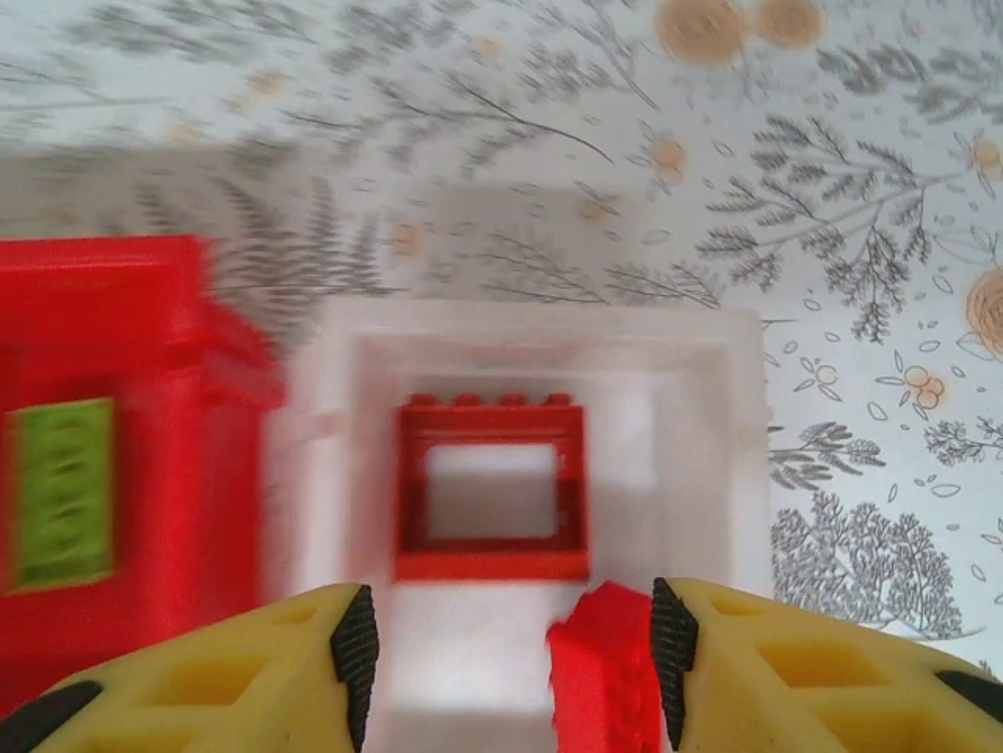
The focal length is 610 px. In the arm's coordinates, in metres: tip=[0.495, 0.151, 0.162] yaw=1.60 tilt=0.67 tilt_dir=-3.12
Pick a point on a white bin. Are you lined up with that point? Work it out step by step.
White bin: at (533, 322)
Where the gripper would land if it went straight down: (509, 564)
Gap right in the picture ≈ 0.007 m
Gap up in the picture ≈ 0.066 m
Picture right, in the arm's axes = (cos(yaw), sin(yaw)) = (cos(1.60), sin(1.60)) = (-0.029, 1.000)
Picture up, in the arm's axes = (-sin(yaw), cos(yaw)) = (-1.000, -0.029)
Move = gap right × picture right + gap up × picture up = 0.007 × (-0.029, 1.000) + 0.066 × (-1.000, -0.029) = (-0.066, 0.005) m
Target = tip + move = (0.495, 0.151) + (-0.066, 0.005) = (0.429, 0.156) m
Distance to move = √((-0.066)² + 0.005²) = 0.066 m
Lined up (within 0.02 m)? 0.066 ≥ 0.02, so no
